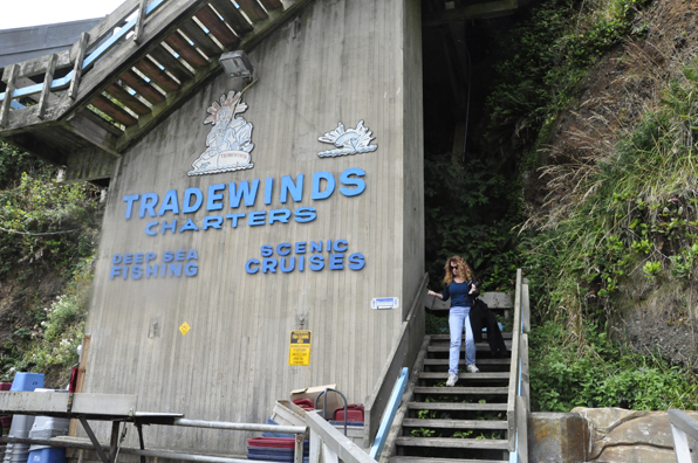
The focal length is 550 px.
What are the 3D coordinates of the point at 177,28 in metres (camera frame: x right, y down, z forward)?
(-2.93, -3.47, 9.46)

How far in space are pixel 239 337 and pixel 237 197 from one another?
249 cm

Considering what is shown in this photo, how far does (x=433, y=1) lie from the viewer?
12.1 metres

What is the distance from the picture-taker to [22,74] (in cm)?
998

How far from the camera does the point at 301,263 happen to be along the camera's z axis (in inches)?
356

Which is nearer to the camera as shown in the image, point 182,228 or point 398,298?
point 398,298

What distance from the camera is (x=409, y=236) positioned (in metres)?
8.95

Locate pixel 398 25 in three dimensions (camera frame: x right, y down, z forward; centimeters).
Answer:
(86, -358, 956)

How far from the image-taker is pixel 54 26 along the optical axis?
14984 millimetres

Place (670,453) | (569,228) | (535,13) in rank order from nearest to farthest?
(670,453), (569,228), (535,13)

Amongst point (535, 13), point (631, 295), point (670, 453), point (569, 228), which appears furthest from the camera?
point (535, 13)

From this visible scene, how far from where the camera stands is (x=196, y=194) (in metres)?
10.2

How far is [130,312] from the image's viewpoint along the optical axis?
32.8 ft

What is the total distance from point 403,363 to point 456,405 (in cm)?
98

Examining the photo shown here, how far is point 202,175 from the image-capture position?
10.3 metres

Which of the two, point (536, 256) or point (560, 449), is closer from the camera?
point (560, 449)

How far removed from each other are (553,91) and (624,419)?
25.3 feet

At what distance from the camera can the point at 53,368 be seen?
15044mm

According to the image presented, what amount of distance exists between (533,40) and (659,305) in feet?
26.0

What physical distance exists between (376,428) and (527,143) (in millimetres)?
8570

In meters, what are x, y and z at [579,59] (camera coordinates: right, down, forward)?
(4.72, -3.54, 11.31)

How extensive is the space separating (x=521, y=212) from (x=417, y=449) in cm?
644

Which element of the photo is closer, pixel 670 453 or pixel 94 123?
pixel 670 453
